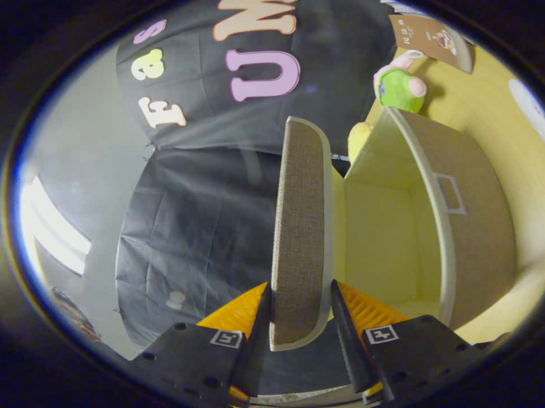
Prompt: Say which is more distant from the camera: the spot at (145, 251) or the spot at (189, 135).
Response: The spot at (189, 135).

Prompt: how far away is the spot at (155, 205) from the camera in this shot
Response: About 0.886 m.

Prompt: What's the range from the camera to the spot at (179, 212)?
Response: About 0.858 m.

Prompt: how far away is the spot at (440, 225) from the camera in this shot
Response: About 0.078 m.

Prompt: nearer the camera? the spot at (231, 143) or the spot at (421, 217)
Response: The spot at (421, 217).

